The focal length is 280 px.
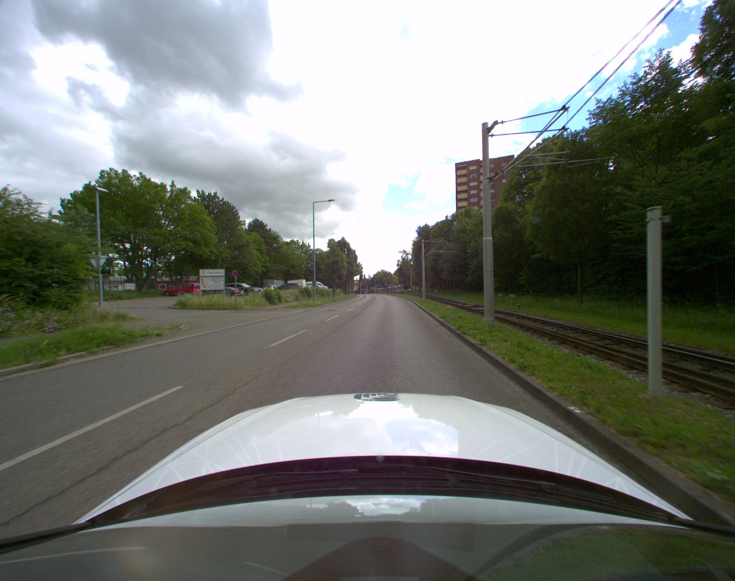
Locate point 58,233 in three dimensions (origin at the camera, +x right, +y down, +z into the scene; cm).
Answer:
(-1185, -205, 1038)

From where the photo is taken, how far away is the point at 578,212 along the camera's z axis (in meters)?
16.0

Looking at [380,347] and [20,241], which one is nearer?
[380,347]

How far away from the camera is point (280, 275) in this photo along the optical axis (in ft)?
205

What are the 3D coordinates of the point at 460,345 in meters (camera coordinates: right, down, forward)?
(2.34, 1.47, 7.30)

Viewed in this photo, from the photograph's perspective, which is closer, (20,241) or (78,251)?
(20,241)

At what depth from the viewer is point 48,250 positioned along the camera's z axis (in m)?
10.1

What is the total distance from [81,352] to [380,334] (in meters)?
7.65

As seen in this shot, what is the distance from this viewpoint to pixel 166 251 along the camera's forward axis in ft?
126

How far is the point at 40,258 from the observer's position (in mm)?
10036

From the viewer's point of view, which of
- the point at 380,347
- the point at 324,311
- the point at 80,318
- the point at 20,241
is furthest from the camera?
the point at 324,311

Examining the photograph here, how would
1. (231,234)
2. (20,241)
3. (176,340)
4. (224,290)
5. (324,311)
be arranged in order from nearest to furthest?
(176,340) < (20,241) < (324,311) < (224,290) < (231,234)

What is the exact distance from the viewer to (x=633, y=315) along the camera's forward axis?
11760 millimetres

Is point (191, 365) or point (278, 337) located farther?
point (278, 337)

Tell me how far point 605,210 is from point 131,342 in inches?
897

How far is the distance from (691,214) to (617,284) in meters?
8.39

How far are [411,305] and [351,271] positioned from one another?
28.5m

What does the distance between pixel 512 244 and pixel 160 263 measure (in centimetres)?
4291

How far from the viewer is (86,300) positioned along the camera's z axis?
12.2 meters

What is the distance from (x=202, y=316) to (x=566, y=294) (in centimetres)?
2964

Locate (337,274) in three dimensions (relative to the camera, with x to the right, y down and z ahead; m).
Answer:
(-4.86, -1.90, 37.74)

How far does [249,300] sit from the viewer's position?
77.0ft

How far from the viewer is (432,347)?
279 inches
